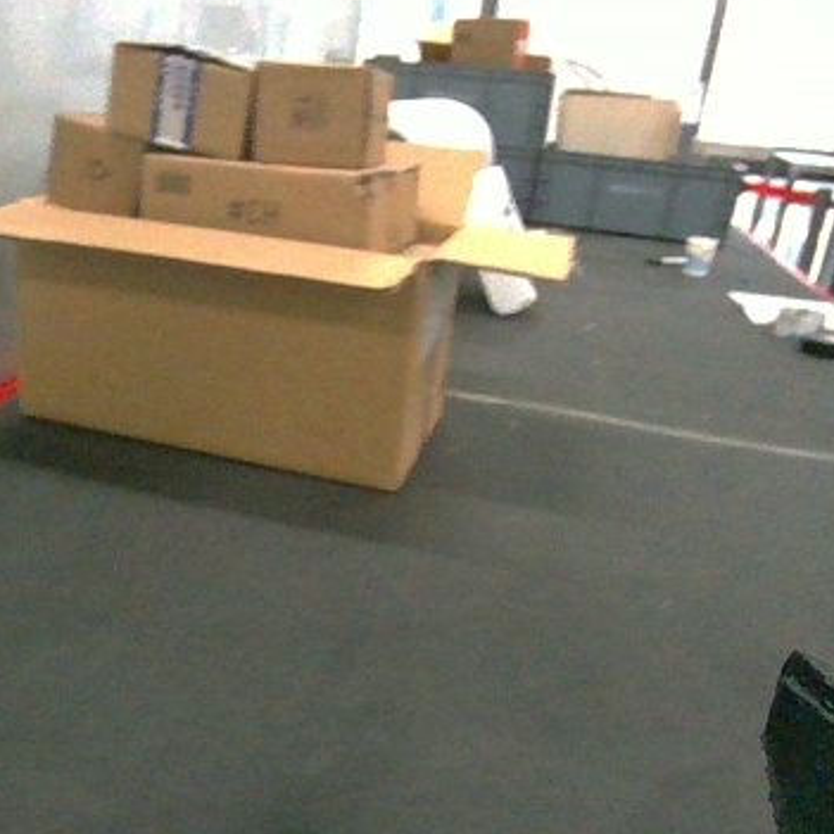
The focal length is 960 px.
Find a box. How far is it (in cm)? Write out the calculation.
Position in the image: (319, 112)
Opposite edges: (257, 111), (382, 119)
Span in pixels = sqrt((382 - 257)**2 + (119 - 111)**2) = 125 px
True span ~ 12.8 cm
Distance = focal length * true span / span in pixels = 960 * 12.8 / 125 = 98.3 cm
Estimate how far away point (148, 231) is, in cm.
97.8
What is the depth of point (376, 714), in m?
0.679
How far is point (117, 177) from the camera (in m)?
1.049
